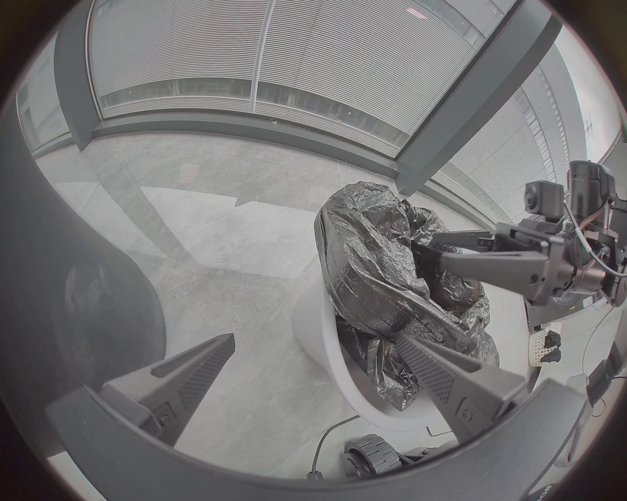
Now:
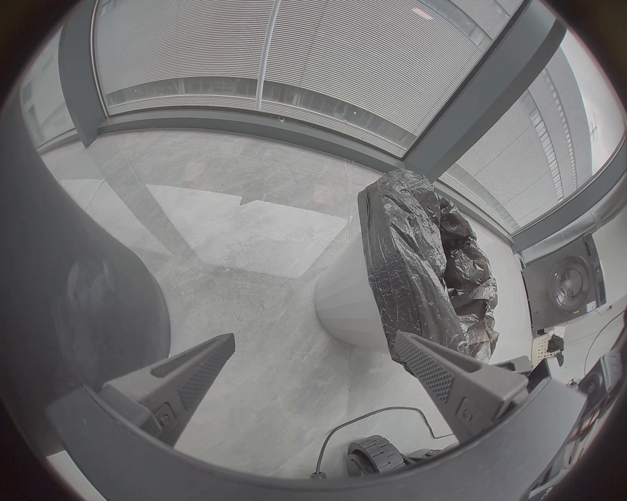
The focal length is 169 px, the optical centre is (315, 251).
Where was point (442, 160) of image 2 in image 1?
[433, 160]
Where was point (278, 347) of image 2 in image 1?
[272, 347]
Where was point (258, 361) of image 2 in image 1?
[253, 362]
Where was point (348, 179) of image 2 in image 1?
[341, 180]
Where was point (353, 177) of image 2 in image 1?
[345, 178]
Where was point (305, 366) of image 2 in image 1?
[299, 366]
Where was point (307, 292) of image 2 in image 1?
[300, 293]
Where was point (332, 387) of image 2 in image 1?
[326, 387]
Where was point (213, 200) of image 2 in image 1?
[206, 203]
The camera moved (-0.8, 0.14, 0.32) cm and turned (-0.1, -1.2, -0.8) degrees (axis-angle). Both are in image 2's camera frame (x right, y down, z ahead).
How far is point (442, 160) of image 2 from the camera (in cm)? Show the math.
Match in image 1: (433, 160)
Lens distortion: too large to triangulate
Depth ≈ 41.1 cm
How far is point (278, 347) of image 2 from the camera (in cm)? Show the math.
Match in image 1: (272, 347)
Lens distortion: too large to triangulate
Depth ≈ 26.9 cm
